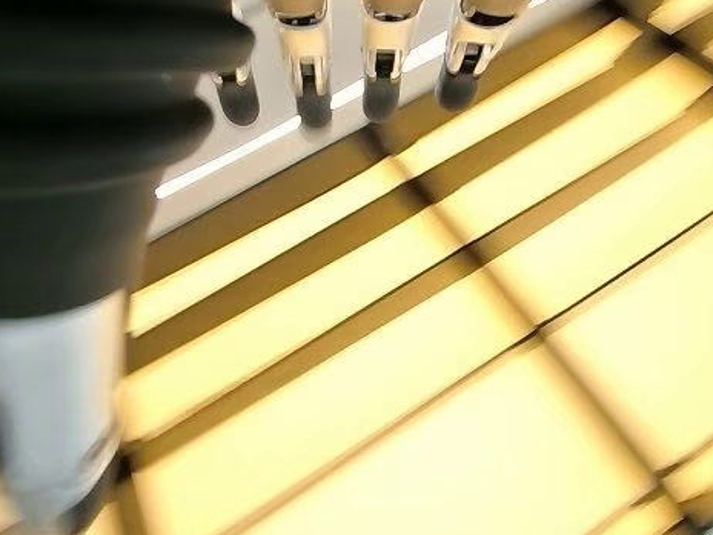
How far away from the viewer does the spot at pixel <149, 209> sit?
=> It's 7.6cm away.
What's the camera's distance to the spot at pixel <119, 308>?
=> 8.5cm from the camera.
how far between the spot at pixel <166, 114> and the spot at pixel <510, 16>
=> roughly 8.7cm
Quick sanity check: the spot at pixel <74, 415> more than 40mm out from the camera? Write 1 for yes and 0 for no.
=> 1
